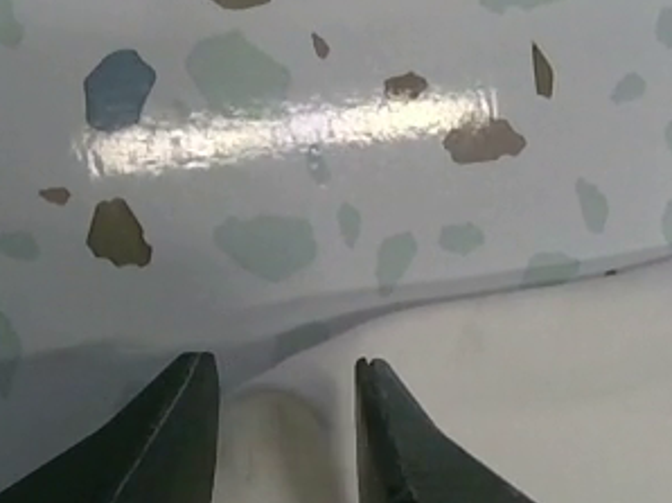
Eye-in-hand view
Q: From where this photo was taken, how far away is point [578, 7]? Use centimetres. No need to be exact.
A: ~20 centimeters
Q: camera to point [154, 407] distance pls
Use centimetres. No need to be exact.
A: ~12 centimeters
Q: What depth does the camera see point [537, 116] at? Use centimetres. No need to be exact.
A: ~20 centimeters
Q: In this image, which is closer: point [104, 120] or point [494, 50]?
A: point [104, 120]
